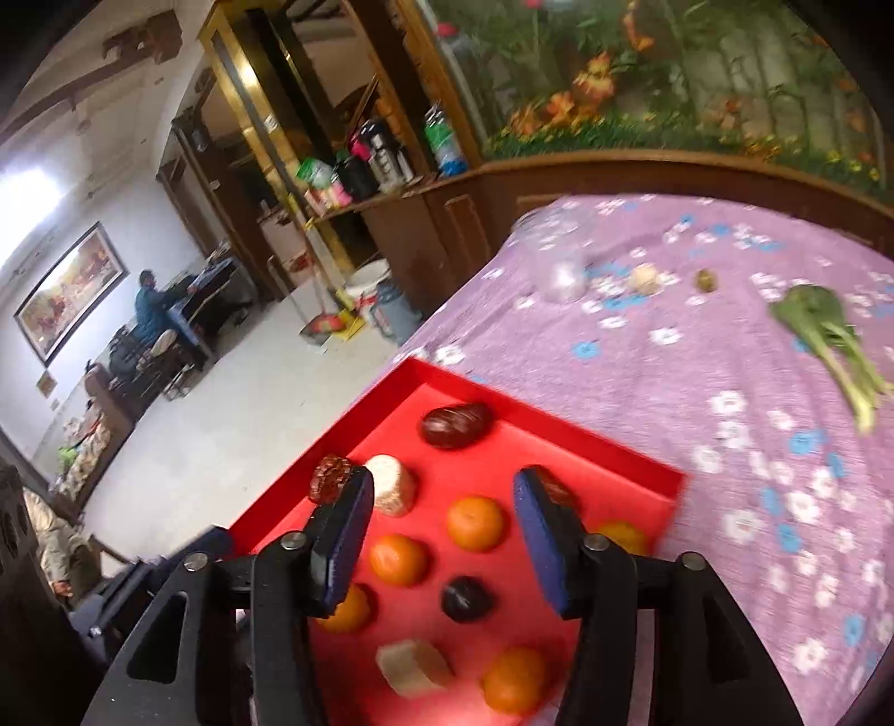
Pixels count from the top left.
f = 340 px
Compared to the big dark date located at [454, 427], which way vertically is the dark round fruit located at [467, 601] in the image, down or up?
Down.

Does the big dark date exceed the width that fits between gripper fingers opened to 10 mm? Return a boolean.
True

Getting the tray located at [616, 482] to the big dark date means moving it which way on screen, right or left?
Left.

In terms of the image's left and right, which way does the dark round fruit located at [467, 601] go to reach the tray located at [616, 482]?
Right.

